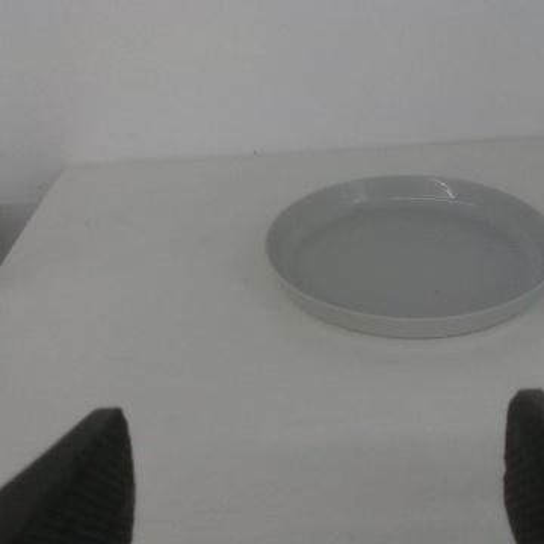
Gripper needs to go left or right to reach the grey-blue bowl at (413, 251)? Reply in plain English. The answer is right.
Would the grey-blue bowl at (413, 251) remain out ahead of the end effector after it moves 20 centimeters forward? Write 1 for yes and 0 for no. 1
